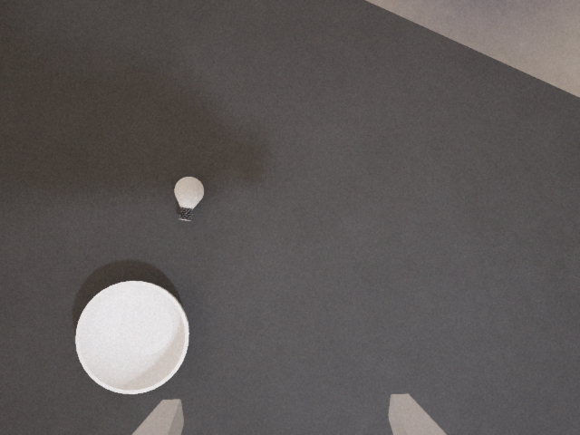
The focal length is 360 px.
the point at (456, 406) depth from viewpoint (cm): 34
distance from the point at (115, 308) to the bowl at (132, 337) (cm): 3
the bulb at (188, 195) → the point at (456, 406) length (cm): 32
depth at the bowl at (132, 337) (cm): 33
